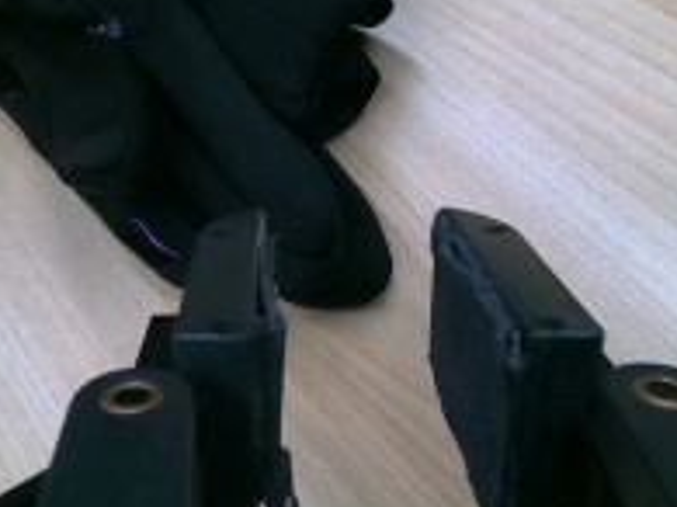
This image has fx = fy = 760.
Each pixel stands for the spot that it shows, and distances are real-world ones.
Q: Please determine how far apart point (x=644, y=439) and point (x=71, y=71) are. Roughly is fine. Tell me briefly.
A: Point (x=644, y=439) and point (x=71, y=71) sit about 6 inches from each other.
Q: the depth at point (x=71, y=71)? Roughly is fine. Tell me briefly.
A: Measured from the camera, point (x=71, y=71) is 7 inches away.
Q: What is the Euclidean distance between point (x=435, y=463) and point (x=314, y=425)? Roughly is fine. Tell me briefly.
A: The straight-line distance between point (x=435, y=463) and point (x=314, y=425) is 1 inch.
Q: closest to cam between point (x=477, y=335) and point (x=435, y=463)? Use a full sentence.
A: From the camera's viewpoint, the closer of point (x=477, y=335) and point (x=435, y=463) is point (x=477, y=335).
